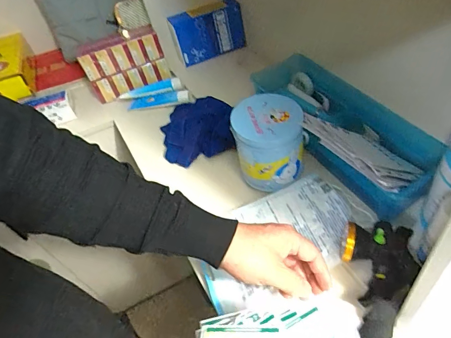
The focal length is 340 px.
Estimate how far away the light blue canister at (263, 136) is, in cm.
52.7
